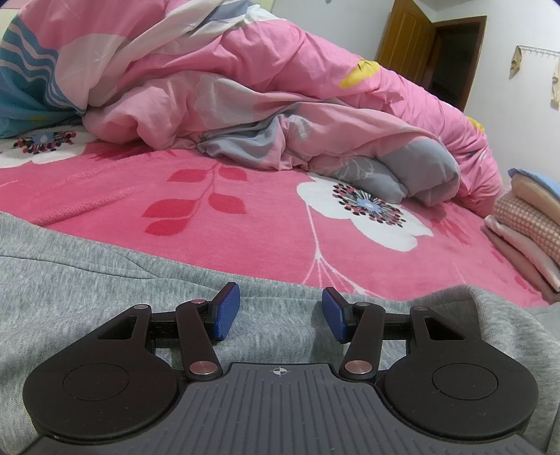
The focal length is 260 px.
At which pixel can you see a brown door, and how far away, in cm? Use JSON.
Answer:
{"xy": [410, 46], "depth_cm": 184.2}

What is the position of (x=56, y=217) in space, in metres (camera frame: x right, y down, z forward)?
(-0.203, -0.012, 0.171)

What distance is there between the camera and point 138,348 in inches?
2.45

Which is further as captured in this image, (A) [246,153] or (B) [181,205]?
(A) [246,153]

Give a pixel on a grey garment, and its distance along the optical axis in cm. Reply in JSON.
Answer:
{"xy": [88, 280], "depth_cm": 10.8}

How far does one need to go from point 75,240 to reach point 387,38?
8.389ft

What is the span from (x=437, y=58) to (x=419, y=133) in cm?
271.2

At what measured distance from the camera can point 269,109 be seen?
39.9 centimetres

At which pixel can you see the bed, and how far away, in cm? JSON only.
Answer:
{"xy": [245, 224], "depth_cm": 26.7}

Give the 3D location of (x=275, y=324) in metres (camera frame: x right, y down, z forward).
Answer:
(-0.003, 0.048, 0.127)

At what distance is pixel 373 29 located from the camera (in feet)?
6.01

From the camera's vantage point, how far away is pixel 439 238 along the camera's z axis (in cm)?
39.2

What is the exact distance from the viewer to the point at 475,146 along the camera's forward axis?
61.9 cm

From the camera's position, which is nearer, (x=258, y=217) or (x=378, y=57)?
(x=258, y=217)

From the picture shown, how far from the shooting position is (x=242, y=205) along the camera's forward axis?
0.30 metres

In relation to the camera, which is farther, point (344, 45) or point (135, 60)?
point (344, 45)

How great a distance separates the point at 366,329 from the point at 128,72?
41.0 centimetres

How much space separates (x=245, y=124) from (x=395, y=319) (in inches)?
15.21

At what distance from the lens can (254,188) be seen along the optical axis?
35.0cm

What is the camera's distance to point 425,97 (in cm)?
56.6
